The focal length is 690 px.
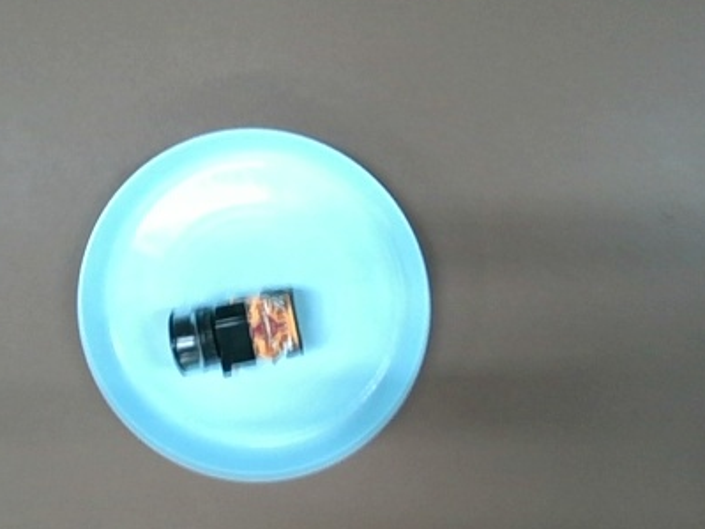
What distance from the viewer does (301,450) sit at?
0.371 metres

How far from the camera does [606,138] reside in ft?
1.227

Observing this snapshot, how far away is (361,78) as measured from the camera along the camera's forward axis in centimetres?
36.7

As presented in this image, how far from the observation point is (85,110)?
362mm

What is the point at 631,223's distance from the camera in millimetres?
378

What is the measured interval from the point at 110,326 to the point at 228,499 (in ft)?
0.396

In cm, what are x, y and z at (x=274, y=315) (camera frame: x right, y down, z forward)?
(-4.0, 2.7, 35.1)

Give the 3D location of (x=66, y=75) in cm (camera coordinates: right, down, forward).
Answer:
(-15.3, -10.1, 36.0)

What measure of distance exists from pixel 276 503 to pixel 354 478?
4.7 centimetres

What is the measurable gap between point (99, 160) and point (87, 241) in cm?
4.5

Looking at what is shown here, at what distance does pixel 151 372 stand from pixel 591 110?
0.270 m

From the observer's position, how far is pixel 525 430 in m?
0.384

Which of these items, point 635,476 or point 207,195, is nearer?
point 207,195

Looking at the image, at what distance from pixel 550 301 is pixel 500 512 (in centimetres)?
12.2

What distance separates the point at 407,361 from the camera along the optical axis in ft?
1.201

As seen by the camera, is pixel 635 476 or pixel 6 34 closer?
pixel 6 34

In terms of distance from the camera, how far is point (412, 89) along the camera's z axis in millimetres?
368

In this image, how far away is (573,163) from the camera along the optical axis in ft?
1.228

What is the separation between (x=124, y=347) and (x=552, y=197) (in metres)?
0.242

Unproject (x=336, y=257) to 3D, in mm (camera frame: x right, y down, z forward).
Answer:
(-9, -3, 366)

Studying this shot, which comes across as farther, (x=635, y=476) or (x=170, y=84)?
(x=635, y=476)
